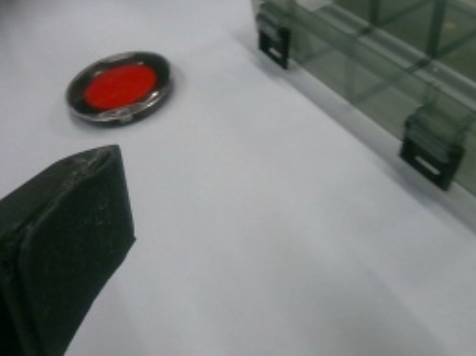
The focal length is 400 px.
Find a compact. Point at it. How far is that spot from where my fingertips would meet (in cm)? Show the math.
Where the fingertips would meet: pixel (330, 188), depth ~ 11.2 cm
Compact: pixel (120, 89), depth ~ 23.0 cm
Ahead = object depth - fingertip depth = 23.0 - 11.2 = 11.8 cm
Right of the fingertips ~ -11.2 cm
Down from the fingertips ~ -5.0 cm
Straight-line distance = sqrt(ahead**2 + right**2 + down**2) = sqrt(11.8**2 + (-11.2)**2 + (-5.0)**2) = 17.0 cm
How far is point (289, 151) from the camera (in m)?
0.196
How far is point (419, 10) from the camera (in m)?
0.223
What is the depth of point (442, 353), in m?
0.130
